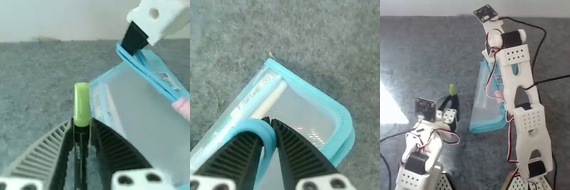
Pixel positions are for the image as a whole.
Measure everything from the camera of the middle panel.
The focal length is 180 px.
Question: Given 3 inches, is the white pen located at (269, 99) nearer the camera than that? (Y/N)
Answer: N

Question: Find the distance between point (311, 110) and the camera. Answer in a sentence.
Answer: Point (311, 110) lies at roughly 8.6 inches from the camera.

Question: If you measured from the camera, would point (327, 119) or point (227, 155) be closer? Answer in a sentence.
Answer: Comparing how far point (327, 119) and point (227, 155) are from the camera, the nearer is point (227, 155).

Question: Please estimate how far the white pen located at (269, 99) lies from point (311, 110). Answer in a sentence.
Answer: Measured point to point, the white pen located at (269, 99) and point (311, 110) are 2.2 inches apart.

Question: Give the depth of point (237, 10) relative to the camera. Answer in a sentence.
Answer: From the viewpoint of this photo, point (237, 10) is 8.2 inches away.

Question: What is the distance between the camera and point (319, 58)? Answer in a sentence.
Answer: The range from the camera to point (319, 58) is 8.7 inches.

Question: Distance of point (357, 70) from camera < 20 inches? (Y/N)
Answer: Y

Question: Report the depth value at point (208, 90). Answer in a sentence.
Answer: The distance from the camera to point (208, 90) comes out to 8.3 inches.

